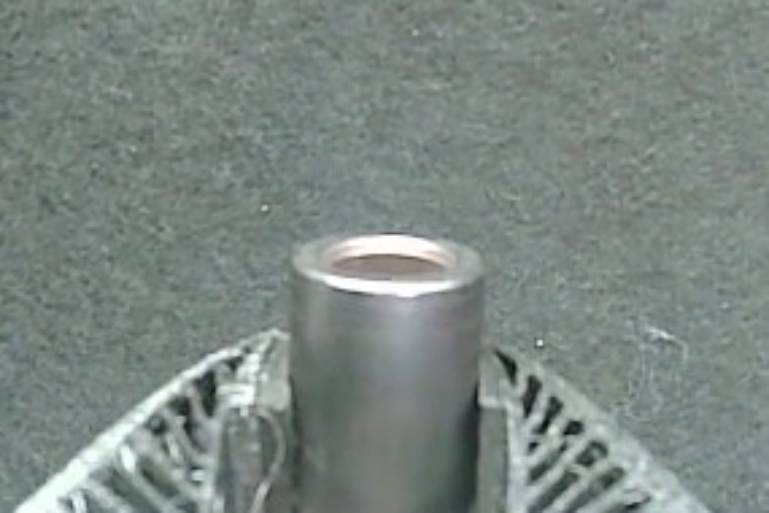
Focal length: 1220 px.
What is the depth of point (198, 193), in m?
0.233
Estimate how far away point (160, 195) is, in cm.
23.4
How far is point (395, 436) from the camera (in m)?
0.115
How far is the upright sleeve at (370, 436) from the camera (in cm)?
12.0
